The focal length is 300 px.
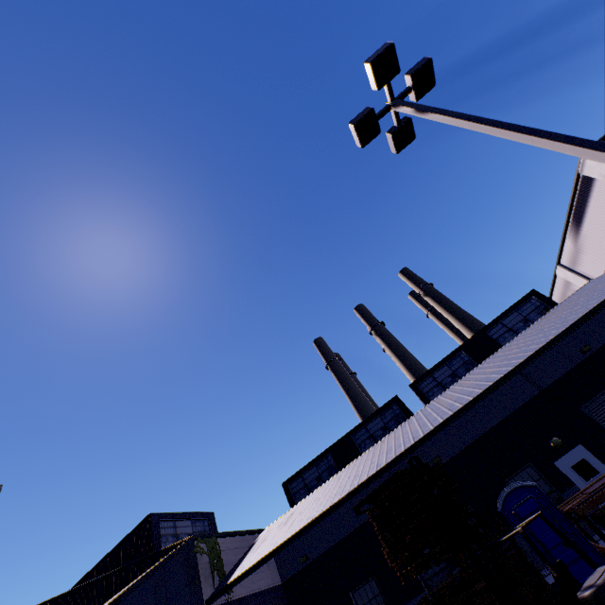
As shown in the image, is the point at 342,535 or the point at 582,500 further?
the point at 342,535

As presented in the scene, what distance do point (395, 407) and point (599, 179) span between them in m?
16.6

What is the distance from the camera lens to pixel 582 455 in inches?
542

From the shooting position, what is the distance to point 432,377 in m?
21.4

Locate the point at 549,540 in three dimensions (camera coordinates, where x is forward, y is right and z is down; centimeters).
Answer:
(917, 750, 721)

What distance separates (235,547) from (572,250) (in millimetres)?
24673

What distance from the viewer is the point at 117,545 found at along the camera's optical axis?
16.7m

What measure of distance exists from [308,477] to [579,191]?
2342cm

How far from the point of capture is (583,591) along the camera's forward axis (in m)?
5.16

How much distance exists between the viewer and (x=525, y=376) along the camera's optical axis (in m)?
16.2

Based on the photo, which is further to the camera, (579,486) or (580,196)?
(580,196)

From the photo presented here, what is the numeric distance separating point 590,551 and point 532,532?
1.33 meters

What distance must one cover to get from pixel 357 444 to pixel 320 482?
147 inches

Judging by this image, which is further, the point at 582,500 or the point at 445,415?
the point at 445,415

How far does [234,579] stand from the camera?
1240cm

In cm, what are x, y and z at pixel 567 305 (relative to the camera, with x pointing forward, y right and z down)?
(1496, 1311, 16)

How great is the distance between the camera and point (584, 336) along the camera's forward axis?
52.0ft

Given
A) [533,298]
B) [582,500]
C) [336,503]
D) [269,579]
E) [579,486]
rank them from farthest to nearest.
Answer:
1. [533,298]
2. [269,579]
3. [579,486]
4. [336,503]
5. [582,500]

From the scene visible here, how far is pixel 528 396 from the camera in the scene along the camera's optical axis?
51.6ft

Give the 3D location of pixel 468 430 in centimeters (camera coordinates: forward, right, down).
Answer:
(1623, 890, 687)

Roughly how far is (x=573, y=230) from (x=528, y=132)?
15.4m

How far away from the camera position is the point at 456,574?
35.8ft

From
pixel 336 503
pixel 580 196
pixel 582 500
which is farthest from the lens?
pixel 580 196
